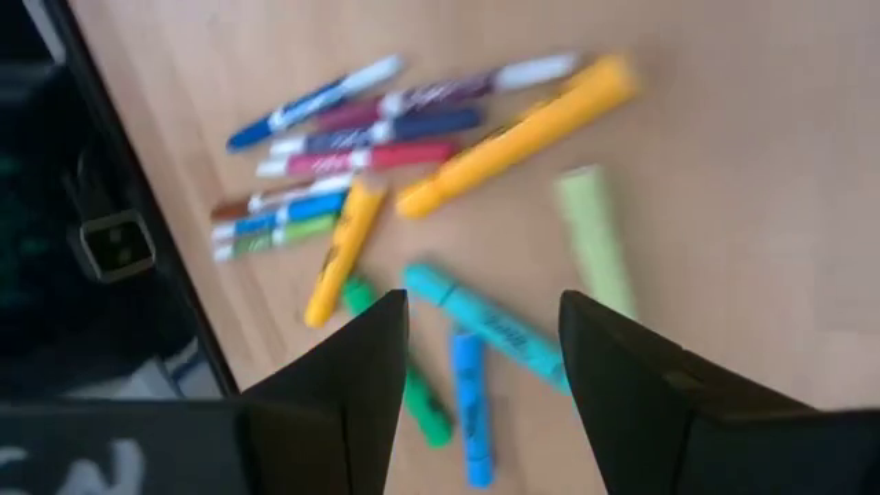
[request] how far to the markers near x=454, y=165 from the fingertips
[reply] About 0.125 m.
